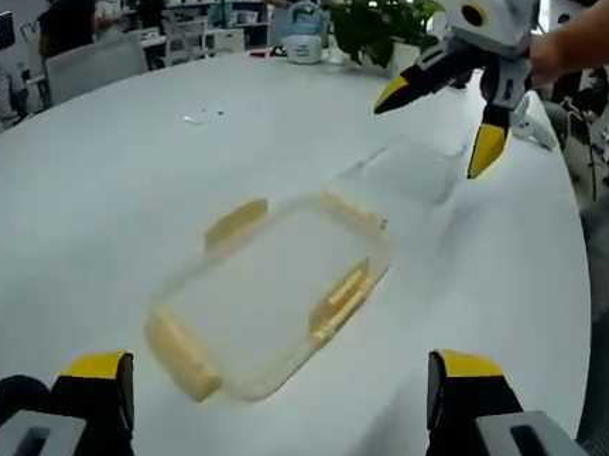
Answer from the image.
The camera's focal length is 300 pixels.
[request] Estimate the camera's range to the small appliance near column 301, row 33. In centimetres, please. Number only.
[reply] 79.8
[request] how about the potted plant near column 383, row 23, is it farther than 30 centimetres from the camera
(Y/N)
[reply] Y
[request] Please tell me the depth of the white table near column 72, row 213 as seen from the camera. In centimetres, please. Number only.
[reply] 25.8
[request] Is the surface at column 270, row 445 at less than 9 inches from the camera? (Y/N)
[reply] Y
